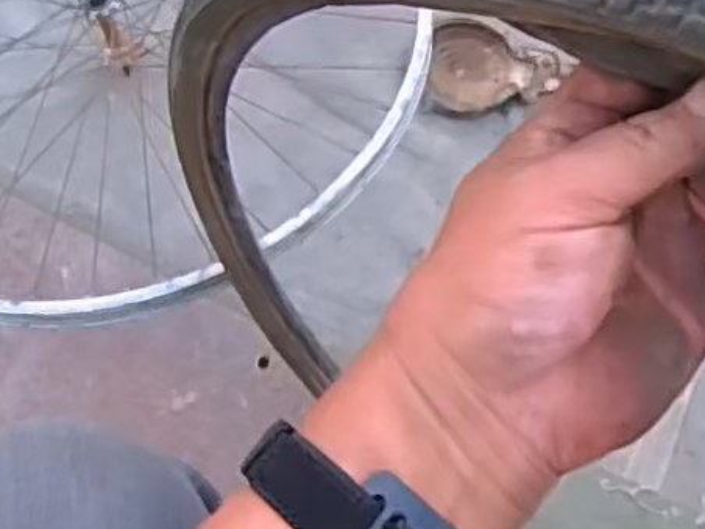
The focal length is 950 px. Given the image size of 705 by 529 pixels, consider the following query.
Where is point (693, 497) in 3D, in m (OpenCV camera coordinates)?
(0.275, 0.185, 0.840)

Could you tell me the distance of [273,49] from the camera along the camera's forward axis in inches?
35.42

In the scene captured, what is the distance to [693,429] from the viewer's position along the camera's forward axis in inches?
34.15

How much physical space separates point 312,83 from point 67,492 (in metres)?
0.625

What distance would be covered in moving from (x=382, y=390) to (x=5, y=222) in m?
0.631

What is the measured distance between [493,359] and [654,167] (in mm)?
68

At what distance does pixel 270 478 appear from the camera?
281 millimetres

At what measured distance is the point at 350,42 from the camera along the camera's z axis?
2.973ft

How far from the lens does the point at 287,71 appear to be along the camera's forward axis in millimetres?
900

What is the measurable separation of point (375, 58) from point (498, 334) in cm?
67.8

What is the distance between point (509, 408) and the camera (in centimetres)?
28.0

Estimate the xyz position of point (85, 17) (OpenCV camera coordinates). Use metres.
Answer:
(-0.242, -0.223, 0.821)

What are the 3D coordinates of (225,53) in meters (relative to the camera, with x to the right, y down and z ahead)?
(-0.065, -0.107, 0.467)

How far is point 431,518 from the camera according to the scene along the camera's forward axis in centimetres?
26.8

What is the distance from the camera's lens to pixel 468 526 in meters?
0.279

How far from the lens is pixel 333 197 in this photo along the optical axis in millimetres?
736

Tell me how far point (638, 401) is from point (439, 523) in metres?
0.068
